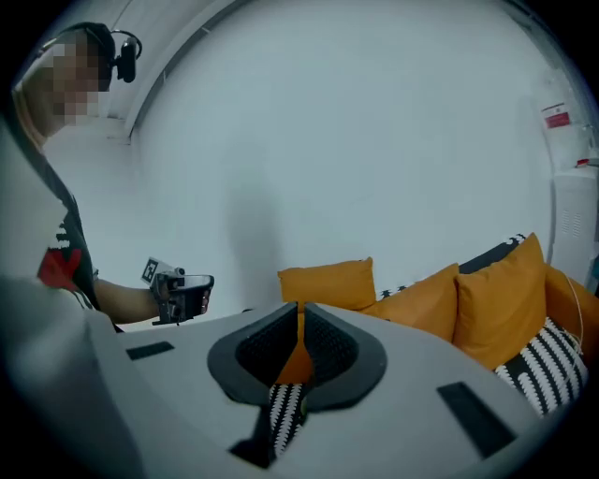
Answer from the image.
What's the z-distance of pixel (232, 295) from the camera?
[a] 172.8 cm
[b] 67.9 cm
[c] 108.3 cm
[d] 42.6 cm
b
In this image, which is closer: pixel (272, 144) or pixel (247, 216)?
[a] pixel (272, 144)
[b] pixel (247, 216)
a
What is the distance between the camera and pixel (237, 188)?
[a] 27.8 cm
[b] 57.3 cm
b
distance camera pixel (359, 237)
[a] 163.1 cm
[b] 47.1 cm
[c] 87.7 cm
b
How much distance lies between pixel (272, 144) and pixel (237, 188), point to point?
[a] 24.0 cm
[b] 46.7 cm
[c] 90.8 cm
a
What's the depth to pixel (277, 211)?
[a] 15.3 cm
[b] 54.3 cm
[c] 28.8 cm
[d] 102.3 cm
b
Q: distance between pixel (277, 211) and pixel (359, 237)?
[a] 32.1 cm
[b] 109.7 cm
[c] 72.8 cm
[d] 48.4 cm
a
